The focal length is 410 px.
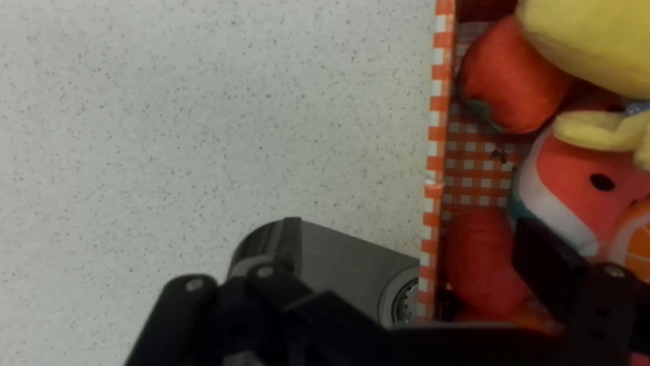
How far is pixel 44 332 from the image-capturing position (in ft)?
0.990

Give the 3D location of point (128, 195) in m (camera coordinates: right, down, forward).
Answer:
(-0.129, 0.008, 0.270)

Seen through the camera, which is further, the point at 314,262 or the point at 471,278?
the point at 314,262

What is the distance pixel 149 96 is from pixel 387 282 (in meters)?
0.190

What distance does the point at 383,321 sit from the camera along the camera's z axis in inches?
10.61

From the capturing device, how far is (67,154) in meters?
0.268

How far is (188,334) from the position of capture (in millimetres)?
91

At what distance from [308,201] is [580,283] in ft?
0.558

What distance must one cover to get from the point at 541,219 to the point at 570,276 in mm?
43

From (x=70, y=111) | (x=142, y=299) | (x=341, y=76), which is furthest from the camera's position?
(x=142, y=299)

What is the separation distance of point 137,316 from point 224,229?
94 millimetres

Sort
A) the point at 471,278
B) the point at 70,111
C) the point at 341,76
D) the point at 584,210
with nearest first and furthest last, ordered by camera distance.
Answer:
1. the point at 584,210
2. the point at 471,278
3. the point at 341,76
4. the point at 70,111

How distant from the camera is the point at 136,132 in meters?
0.260

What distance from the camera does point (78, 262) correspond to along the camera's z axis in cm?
28.5

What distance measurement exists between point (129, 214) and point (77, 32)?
4.62 inches

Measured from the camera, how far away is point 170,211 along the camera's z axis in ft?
0.883

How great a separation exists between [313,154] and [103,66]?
0.461 ft

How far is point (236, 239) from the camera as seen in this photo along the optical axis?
0.879 feet

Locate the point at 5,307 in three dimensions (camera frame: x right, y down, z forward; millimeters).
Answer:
(-233, 91, 301)

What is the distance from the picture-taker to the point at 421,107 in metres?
0.241

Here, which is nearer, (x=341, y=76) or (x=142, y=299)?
(x=341, y=76)

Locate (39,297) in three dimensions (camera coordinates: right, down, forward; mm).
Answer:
(-205, 82, 296)

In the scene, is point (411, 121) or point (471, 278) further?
point (411, 121)
